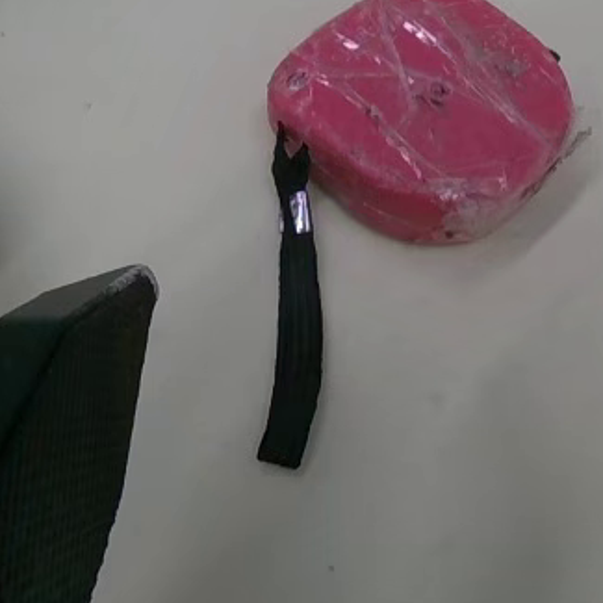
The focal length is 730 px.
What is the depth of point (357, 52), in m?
0.158
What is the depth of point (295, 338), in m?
0.140
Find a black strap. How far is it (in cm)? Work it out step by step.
Location: (301, 318)
Edges: (287, 466), (303, 147)
Apparent span = sqrt((303 - 287)^2 + (466 - 147)^2) = 319 px
Physical span ≈ 6.5 cm
Distance from the camera = focal length * physical span / apparent span = 730 * 6.5 / 319 = 14.9 cm
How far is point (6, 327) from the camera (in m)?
0.072
